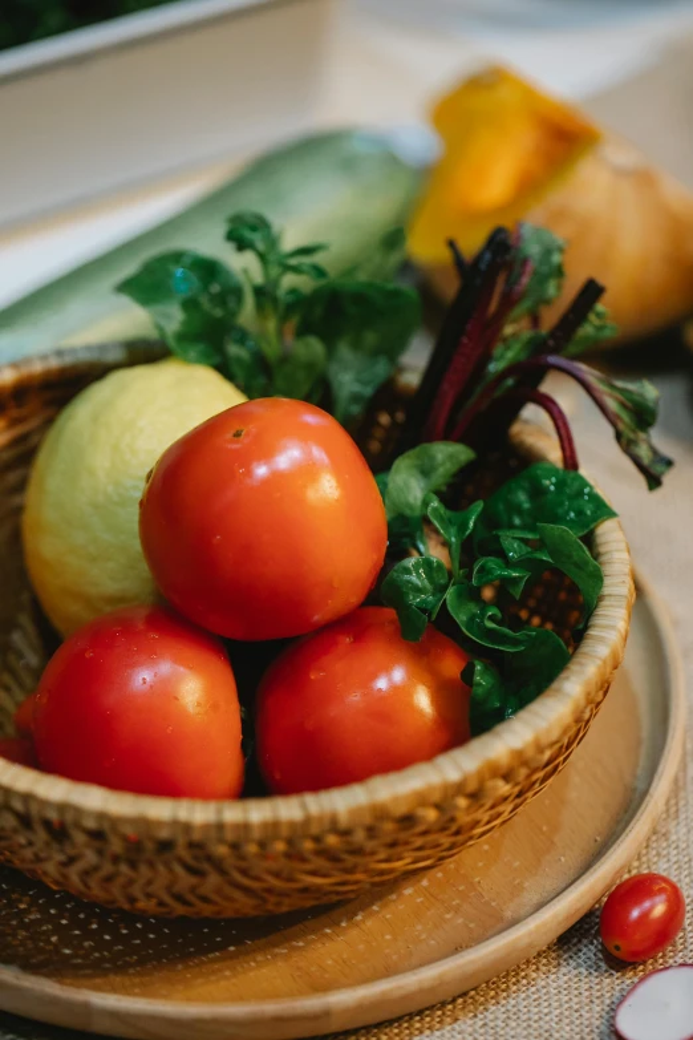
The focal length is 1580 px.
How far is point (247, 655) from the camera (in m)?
0.446
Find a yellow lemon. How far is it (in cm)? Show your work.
Pixel: (108, 484)
Edges: (47, 614), (169, 359)
Span in pixels = sqrt((169 - 47)^2 + (614 - 359)^2) = 283 px
Physical span: about 8.3 cm
Distance from the camera = focal length * physical span / span in pixels = 1580 * 8.3 / 283 = 46.3 cm
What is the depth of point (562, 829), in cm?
44.9
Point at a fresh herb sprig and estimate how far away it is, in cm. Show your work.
Pixel: (284, 316)
Edges: (117, 287), (409, 338)
Span in pixels = sqrt((409 - 117)^2 + (338 - 287)^2) = 296 px
Physical span: about 9.4 cm
Distance from the camera = focal length * physical span / span in pixels = 1580 * 9.4 / 296 = 50.2 cm
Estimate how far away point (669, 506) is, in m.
0.598
